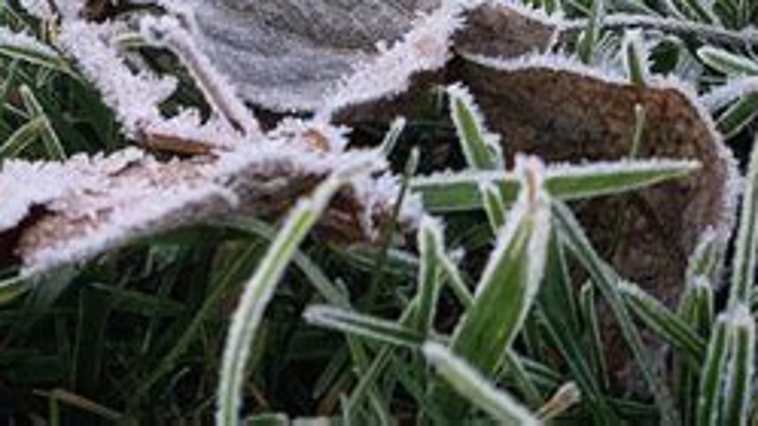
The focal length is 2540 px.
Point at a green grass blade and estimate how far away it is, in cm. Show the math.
Pixel: (552, 181)
Edges: (415, 193), (695, 168)
Span in the image = √((695 - 415)² + (193 - 168)²) = 281 px
Actual span ≈ 2.7 cm
Depth = focal length · actual span / span in the image = 2540 · 2.7 / 281 = 24.4 cm
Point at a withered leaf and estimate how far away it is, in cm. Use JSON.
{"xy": [363, 22], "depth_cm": 27.9}
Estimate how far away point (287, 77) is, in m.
0.269
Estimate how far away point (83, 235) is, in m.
0.237
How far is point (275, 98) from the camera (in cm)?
26.3
